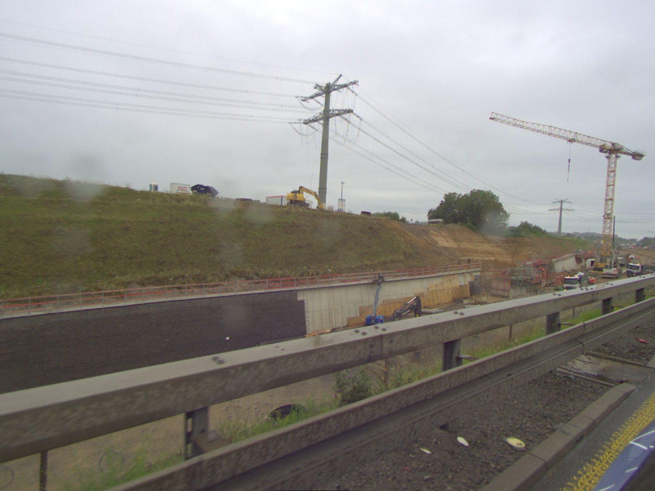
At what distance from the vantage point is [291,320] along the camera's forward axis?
4664 cm

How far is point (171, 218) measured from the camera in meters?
50.8

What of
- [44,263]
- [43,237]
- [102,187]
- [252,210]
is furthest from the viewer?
[252,210]

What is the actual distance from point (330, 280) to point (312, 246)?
23.6 feet

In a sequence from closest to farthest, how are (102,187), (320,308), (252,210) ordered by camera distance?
(320,308) → (102,187) → (252,210)

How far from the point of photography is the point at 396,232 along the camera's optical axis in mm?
78173

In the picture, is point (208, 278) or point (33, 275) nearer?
point (33, 275)

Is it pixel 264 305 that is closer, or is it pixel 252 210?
pixel 264 305

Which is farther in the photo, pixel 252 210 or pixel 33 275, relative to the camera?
pixel 252 210

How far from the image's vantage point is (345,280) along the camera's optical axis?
2073 inches

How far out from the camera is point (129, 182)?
5655 centimetres

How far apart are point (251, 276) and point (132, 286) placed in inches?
512

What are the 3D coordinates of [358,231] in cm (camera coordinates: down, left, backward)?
(-230, -546, -7074)

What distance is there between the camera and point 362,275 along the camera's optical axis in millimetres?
54783

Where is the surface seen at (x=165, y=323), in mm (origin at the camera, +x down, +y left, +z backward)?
(6947, 15099, -37521)

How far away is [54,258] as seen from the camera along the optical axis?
38.1 metres

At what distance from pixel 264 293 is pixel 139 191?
2583 cm

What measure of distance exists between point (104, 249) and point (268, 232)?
21.6 m

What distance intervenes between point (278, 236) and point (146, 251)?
18.7m

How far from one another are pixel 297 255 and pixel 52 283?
28820mm

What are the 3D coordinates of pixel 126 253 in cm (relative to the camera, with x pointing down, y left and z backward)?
(85, 2126, -4238)

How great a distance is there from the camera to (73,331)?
3288 centimetres

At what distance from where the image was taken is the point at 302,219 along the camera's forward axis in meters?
65.4
